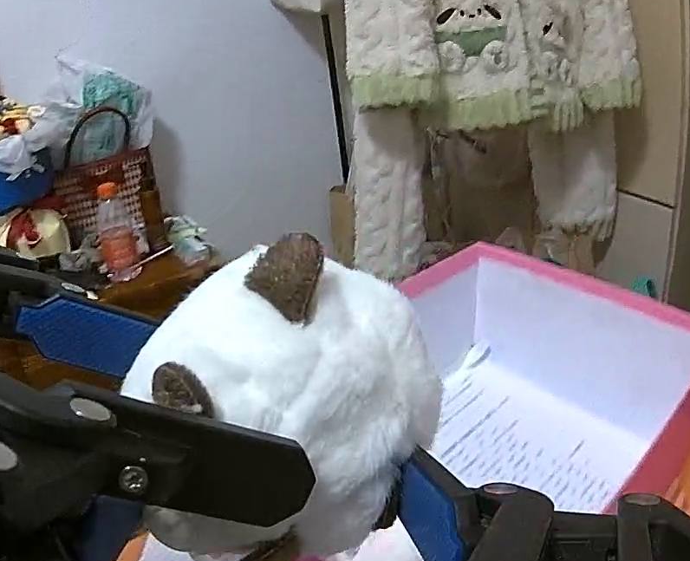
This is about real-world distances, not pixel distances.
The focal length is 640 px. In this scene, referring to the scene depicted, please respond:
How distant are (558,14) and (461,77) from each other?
25.3 centimetres

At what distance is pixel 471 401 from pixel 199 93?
3.731ft

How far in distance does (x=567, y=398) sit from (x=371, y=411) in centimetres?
39.7

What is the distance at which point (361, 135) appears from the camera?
3.339 ft

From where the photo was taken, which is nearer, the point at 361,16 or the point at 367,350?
the point at 367,350

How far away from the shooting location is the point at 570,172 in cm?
123.0

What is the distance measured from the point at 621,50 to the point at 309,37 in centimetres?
77.5

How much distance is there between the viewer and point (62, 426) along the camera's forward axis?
8.2 centimetres

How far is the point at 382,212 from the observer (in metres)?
1.05

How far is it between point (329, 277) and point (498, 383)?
0.41 meters

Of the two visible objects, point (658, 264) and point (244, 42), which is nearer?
point (658, 264)

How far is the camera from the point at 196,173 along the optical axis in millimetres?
1470

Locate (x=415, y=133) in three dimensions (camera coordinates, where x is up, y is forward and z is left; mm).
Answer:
(236, 1021, -116)

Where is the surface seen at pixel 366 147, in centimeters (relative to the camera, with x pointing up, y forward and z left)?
(21.2, 102.4, -3.6)

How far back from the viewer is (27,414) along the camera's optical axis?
0.08 m

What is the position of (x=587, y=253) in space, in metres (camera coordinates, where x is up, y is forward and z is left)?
(0.058, 1.253, -0.494)

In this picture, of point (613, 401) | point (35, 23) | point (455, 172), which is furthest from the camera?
point (455, 172)

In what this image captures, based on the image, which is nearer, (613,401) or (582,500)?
(582,500)

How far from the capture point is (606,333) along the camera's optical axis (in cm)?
43.3

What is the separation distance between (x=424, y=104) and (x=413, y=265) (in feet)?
0.90

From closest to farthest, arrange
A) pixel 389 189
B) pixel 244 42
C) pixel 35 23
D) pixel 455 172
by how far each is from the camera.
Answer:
1. pixel 389 189
2. pixel 35 23
3. pixel 244 42
4. pixel 455 172

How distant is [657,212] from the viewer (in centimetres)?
121.4

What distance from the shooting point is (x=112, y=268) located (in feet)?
3.58
